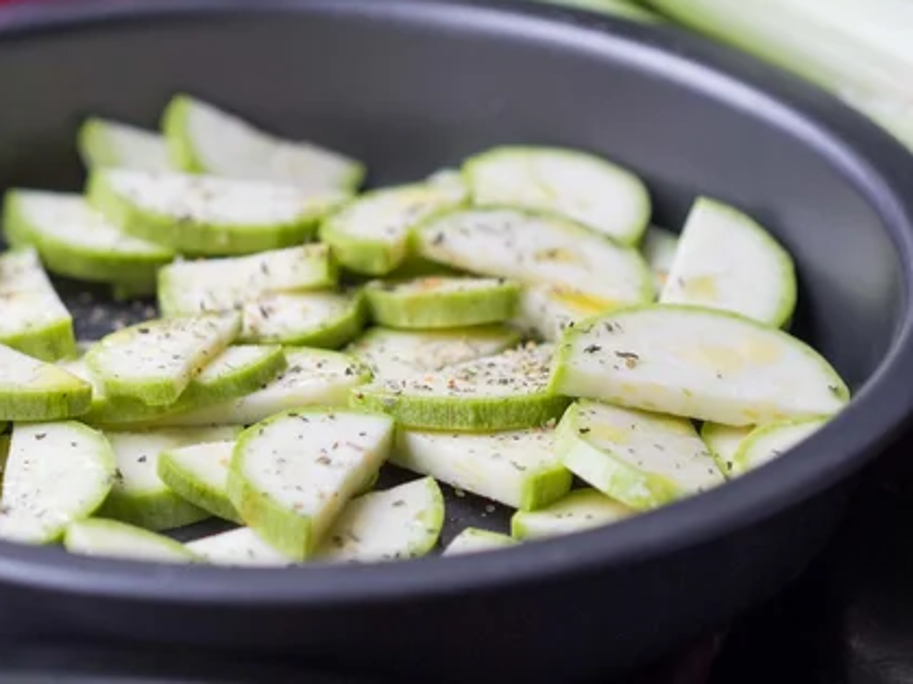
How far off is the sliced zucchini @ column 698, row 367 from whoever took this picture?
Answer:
I'd estimate 21.4 inches.
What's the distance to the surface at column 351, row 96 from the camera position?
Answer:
The camera is 26.1 inches from the surface at column 351, row 96.
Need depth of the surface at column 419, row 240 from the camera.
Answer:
Its depth is about 23.5 inches.
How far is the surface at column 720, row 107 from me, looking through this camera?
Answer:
Somewhere near 24.1 inches.
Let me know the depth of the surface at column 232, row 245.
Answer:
It's 24.1 inches away.
